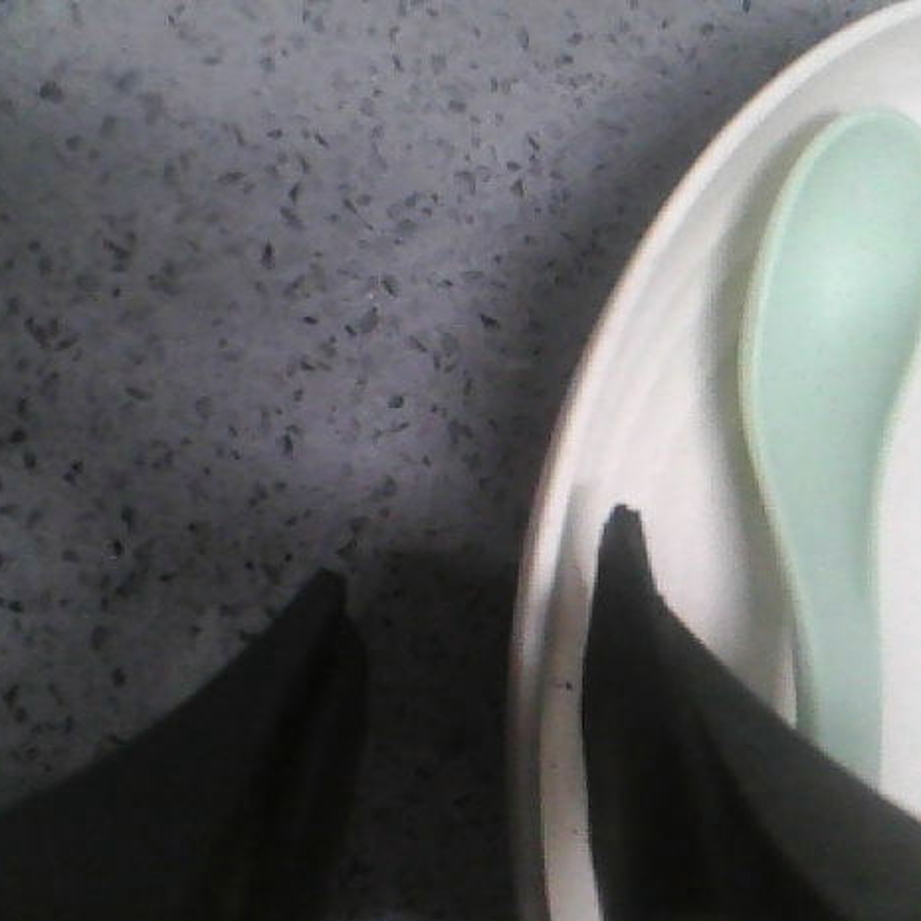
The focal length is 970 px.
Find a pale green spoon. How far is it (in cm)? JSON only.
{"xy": [850, 246], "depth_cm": 15.6}
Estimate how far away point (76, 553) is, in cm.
12.2
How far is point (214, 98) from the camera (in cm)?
13.5
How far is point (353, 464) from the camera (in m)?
0.138
